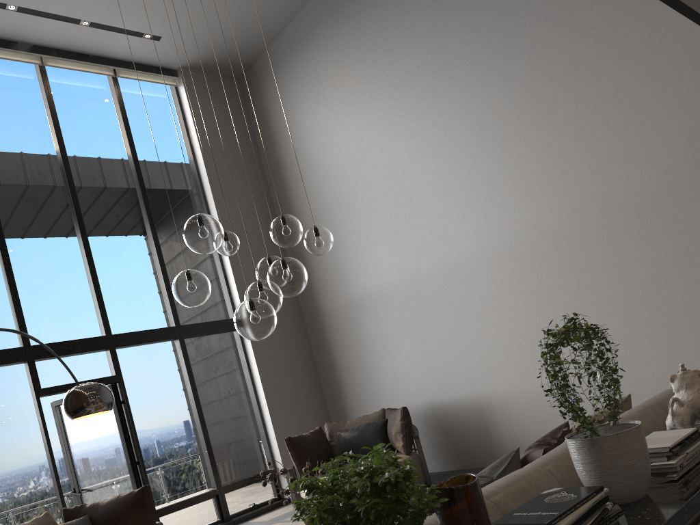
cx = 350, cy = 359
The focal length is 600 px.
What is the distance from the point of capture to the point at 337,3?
7.04 m

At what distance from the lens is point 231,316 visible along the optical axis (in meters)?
7.98

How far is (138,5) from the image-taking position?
668cm

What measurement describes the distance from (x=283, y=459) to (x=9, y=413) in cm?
318

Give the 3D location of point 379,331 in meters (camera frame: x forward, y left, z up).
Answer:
(7.42, -0.36, 0.36)

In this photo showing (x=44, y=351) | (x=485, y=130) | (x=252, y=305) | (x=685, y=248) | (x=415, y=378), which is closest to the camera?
(x=252, y=305)

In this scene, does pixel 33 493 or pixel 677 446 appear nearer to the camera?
pixel 677 446

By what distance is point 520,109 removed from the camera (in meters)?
5.59

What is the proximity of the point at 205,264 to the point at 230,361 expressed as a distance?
1.33 meters

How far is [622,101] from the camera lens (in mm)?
4940

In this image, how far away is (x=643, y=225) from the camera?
4974 mm

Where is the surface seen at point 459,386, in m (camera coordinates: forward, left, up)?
(6.65, -1.21, -0.30)

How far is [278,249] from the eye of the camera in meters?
8.42

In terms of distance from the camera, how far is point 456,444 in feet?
22.3

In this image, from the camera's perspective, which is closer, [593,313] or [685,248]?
[685,248]

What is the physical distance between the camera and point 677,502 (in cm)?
158

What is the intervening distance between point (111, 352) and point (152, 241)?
1548 millimetres

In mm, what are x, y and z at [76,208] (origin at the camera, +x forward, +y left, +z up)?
(6870, 3136, 1742)

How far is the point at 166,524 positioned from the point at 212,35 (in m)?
6.02

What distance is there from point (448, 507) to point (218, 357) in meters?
6.80

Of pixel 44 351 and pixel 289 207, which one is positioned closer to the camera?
pixel 44 351

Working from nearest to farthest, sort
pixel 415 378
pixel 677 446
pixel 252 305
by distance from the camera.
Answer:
pixel 677 446 < pixel 252 305 < pixel 415 378

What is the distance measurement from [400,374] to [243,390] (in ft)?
6.98
